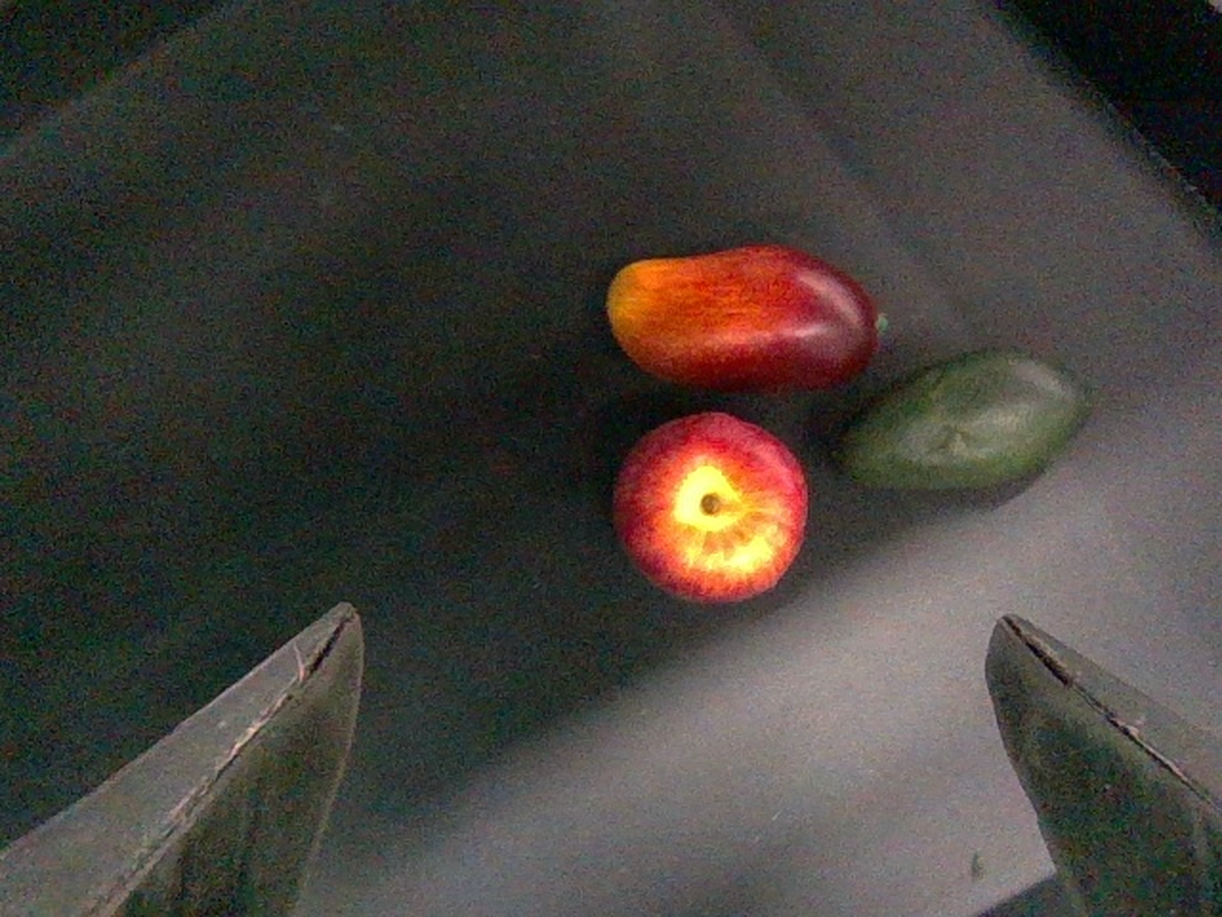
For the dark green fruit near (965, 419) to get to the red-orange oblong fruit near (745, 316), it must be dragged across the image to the left.
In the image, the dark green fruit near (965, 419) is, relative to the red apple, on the right.
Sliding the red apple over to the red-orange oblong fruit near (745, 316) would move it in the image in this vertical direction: up.
